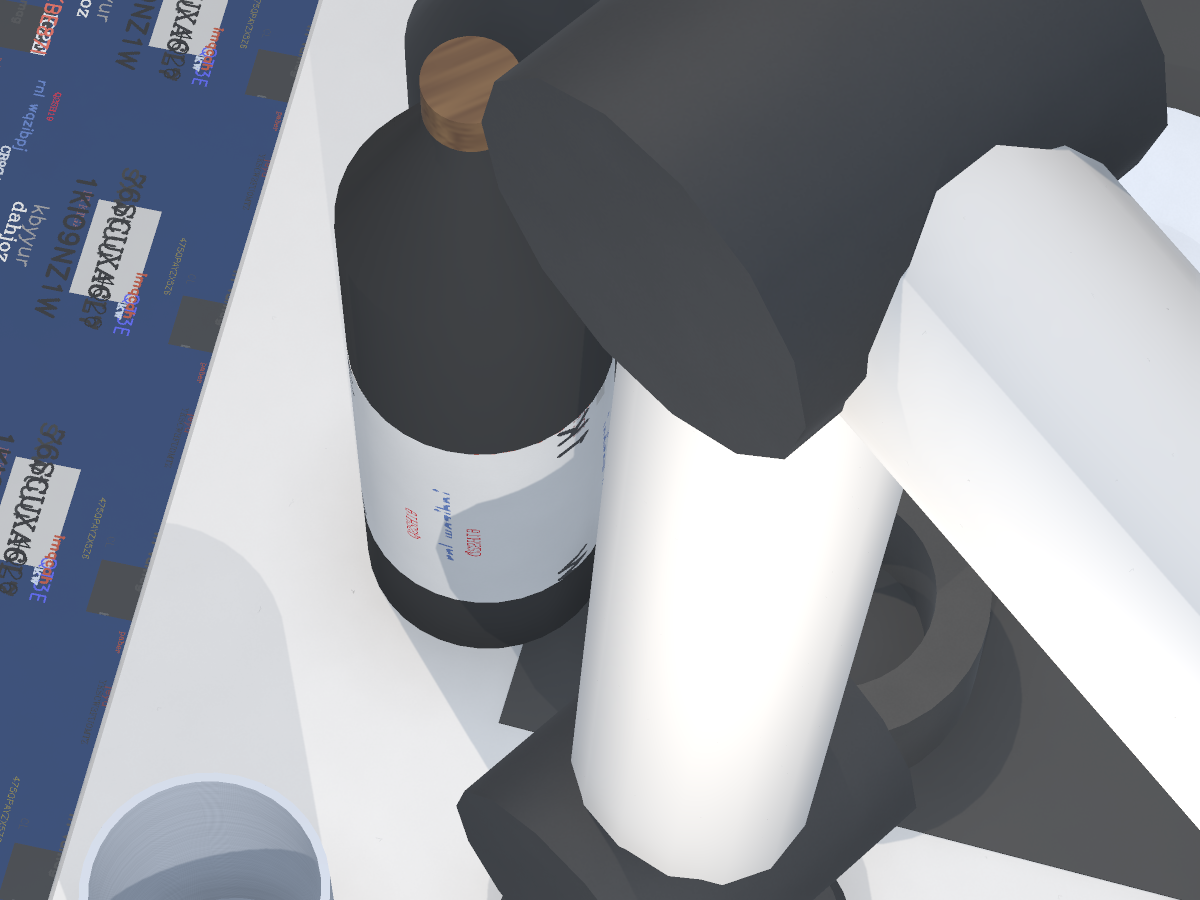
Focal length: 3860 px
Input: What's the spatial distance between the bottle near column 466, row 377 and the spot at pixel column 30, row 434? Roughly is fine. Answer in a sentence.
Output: A straight line from the bottle near column 466, row 377 to the spot at pixel column 30, row 434 would be 4 feet long.
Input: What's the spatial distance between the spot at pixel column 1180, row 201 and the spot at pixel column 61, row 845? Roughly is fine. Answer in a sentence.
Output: A straight line from the spot at pixel column 1180, row 201 to the spot at pixel column 61, row 845 would be 3 feet long.
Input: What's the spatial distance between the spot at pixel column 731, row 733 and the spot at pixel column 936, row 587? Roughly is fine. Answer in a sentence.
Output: A straight line from the spot at pixel column 731, row 733 to the spot at pixel column 936, row 587 would be 1 foot long.
